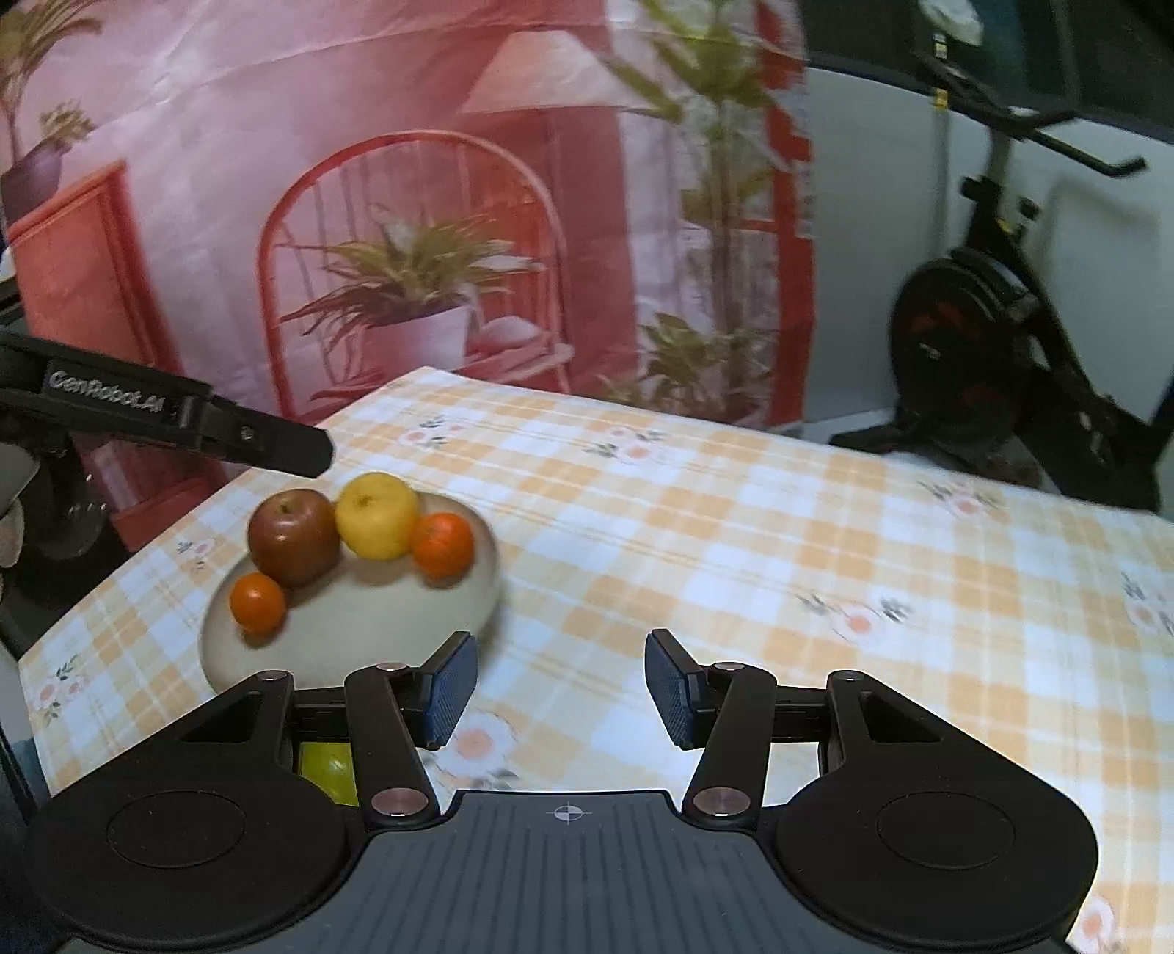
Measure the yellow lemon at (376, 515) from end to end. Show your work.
True size ≈ 5.4 cm
Edge pixels: (362, 557), (390, 474)
Size in pixels = √((390 - 362)² + (557 - 474)²) = 88 px
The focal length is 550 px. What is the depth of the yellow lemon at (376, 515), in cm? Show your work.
Distance = focal length × true size / size in pixels = 550 × 5.4 / 88 = 33.8 cm
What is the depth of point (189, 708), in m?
0.262
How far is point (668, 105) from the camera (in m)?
0.629
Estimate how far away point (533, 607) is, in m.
0.312
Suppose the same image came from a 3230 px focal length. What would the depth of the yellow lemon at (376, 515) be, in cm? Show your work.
Distance = focal length × true size / size in pixels = 3230 × 5.4 / 88 = 198.2 cm
